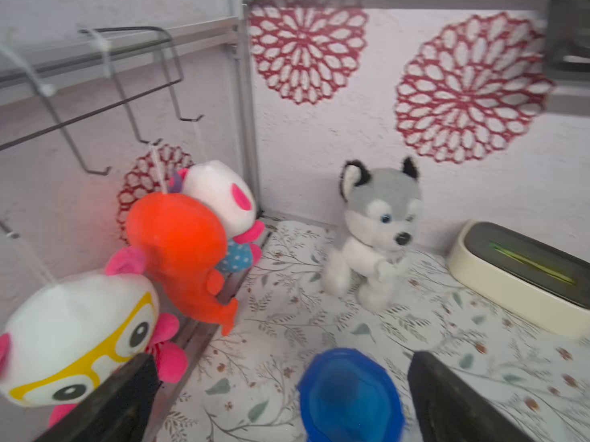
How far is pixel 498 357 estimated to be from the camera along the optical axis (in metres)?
0.392

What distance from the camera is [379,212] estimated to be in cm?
33.3

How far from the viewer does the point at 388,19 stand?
0.378 m

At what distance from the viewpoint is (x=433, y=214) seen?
20.94 inches

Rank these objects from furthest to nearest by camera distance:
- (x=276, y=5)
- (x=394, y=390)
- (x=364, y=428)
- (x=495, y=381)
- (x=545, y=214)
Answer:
(x=545, y=214) > (x=276, y=5) > (x=495, y=381) > (x=394, y=390) > (x=364, y=428)

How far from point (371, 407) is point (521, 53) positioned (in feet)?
1.465

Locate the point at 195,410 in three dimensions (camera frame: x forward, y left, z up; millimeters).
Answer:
(78, 28, -51)

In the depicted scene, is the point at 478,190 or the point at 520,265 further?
the point at 478,190

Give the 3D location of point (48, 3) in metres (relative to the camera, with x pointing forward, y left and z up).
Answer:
(0.229, 0.218, 0.181)

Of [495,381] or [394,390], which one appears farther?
[495,381]

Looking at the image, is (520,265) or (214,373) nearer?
(214,373)

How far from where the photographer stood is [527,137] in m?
0.414

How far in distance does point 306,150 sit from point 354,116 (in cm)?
11.3

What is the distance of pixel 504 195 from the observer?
0.473 m

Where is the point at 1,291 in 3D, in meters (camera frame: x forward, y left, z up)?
(0.231, 0.256, -0.058)

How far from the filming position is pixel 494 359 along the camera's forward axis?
15.38 inches

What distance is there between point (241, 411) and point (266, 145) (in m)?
0.432

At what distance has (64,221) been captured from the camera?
0.870 ft

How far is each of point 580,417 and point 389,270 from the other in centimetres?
27.1

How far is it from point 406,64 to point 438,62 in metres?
0.043

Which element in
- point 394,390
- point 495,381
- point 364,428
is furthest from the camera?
point 495,381

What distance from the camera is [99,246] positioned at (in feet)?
0.995

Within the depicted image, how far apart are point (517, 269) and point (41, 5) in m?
0.636
